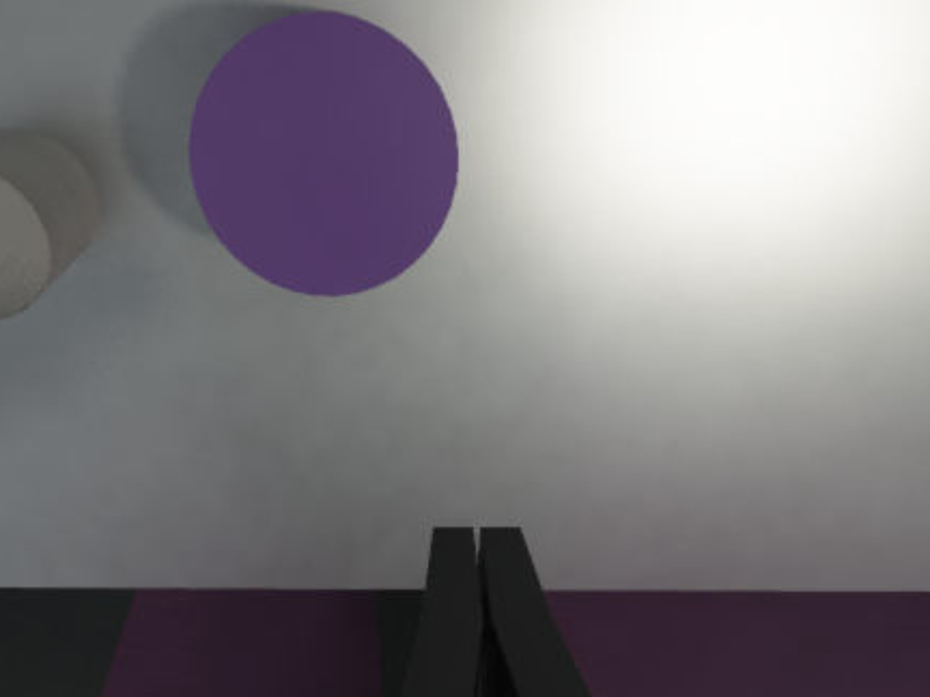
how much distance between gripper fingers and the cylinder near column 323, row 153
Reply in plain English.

The distance separating the cylinder near column 323, row 153 from the fingertips is 104 mm.

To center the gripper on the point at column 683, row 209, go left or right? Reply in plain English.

Horizontally, the point at column 683, row 209 is offset from the gripper to the right.

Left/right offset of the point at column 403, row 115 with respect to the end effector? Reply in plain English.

The lateral shift required before the jaws line up with the point at column 403, row 115 is 11 mm left.

